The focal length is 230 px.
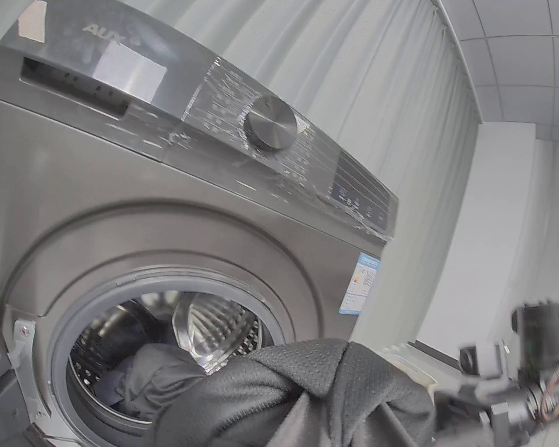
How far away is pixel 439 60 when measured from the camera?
1.36 meters

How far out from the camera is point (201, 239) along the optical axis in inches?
9.82

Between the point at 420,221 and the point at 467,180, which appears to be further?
the point at 467,180

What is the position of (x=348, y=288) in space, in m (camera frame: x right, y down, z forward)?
(0.115, 0.111, 0.369)

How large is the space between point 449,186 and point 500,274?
1033 millimetres

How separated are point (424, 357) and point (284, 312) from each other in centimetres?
232.0

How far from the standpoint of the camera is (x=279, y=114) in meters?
0.24

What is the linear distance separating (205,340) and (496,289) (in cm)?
245.2

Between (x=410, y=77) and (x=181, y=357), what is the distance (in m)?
1.77

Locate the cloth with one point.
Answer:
(300,381)

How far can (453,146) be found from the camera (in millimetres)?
1666

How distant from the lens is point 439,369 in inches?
59.19

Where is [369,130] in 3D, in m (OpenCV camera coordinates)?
(0.436, -0.491, 1.081)

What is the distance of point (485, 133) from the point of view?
2.00 meters

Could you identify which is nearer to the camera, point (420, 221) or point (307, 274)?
point (307, 274)

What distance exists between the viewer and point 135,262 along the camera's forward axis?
0.22 m

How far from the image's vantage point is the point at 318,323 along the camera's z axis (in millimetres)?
352

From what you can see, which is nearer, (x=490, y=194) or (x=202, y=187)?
(x=202, y=187)
